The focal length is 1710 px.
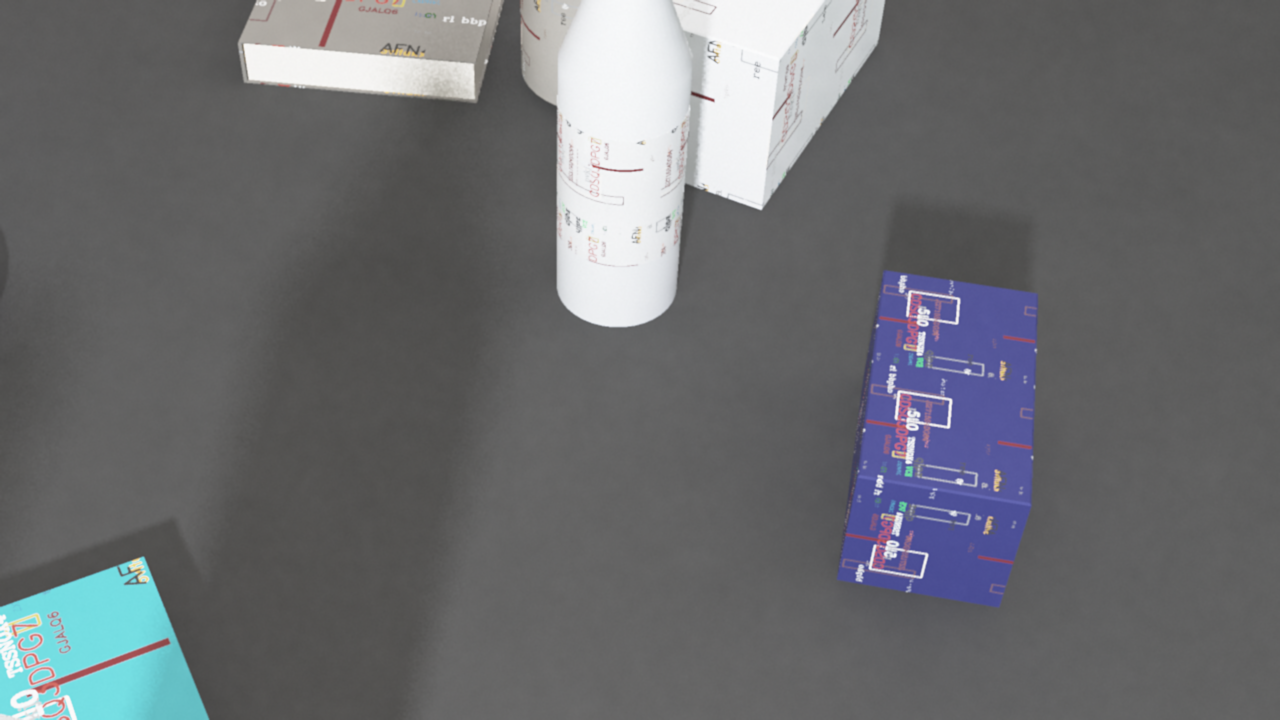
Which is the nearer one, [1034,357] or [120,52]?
[1034,357]

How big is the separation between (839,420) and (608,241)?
0.447ft

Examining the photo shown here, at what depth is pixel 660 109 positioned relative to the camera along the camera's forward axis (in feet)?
2.445

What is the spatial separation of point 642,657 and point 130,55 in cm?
49.6

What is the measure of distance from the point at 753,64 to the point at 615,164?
0.385ft

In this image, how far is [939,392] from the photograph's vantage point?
0.716 meters

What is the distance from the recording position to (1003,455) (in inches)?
27.28

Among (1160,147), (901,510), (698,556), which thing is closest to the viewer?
(901,510)

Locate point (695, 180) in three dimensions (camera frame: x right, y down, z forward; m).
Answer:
(0.029, -0.095, 0.907)

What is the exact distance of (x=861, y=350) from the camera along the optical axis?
83.0cm

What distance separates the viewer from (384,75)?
949 mm

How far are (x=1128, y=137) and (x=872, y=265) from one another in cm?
19.1

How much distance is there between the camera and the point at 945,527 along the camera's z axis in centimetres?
69.4

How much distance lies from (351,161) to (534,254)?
12.3 cm

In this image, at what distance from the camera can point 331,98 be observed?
0.952m

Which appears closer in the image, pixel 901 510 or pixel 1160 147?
pixel 901 510

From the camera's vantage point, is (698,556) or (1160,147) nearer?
(698,556)

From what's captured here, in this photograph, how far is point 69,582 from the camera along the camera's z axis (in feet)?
2.349

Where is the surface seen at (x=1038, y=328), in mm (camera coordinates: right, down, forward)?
(197, -16, 845)

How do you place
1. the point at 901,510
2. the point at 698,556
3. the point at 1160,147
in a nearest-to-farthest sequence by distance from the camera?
the point at 901,510
the point at 698,556
the point at 1160,147

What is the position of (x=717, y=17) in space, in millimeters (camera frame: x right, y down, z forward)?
(39, -171, 852)

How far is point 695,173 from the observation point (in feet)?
2.964

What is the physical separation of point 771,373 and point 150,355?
0.968 ft
